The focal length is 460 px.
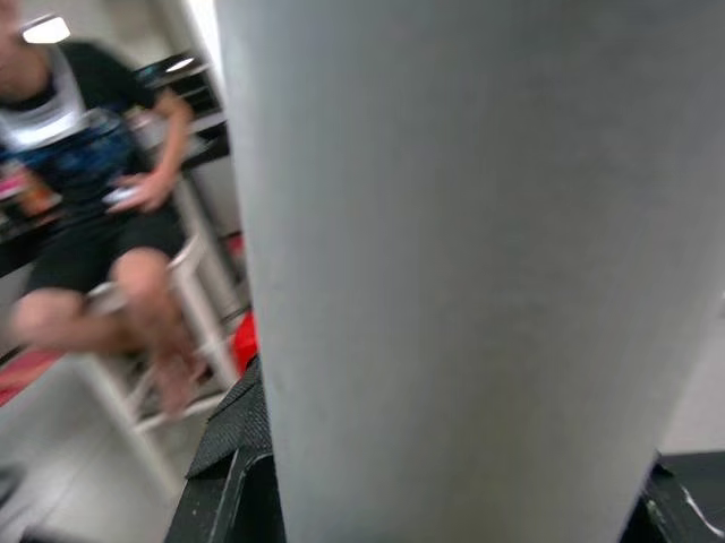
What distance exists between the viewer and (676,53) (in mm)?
36

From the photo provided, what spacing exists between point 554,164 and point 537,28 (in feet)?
0.035

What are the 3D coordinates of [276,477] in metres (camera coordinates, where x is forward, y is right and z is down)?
(0.064, -0.012, 0.029)

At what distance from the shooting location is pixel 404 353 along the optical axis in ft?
0.155

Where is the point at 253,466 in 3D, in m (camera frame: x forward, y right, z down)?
(0.062, -0.015, 0.027)

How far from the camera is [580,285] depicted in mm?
42

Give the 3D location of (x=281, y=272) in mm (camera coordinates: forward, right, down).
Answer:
(50, -9, 0)

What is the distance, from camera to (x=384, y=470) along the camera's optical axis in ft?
0.179

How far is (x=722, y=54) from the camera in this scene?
3.8cm

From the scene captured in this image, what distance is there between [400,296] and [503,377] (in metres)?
0.013

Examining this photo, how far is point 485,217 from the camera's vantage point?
1.58 inches

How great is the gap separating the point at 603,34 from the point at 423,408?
0.038m

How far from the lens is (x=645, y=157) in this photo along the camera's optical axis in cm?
3.9

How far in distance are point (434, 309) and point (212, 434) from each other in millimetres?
43

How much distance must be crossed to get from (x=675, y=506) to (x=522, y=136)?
0.057m

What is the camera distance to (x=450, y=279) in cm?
4.3

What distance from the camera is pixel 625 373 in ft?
0.156
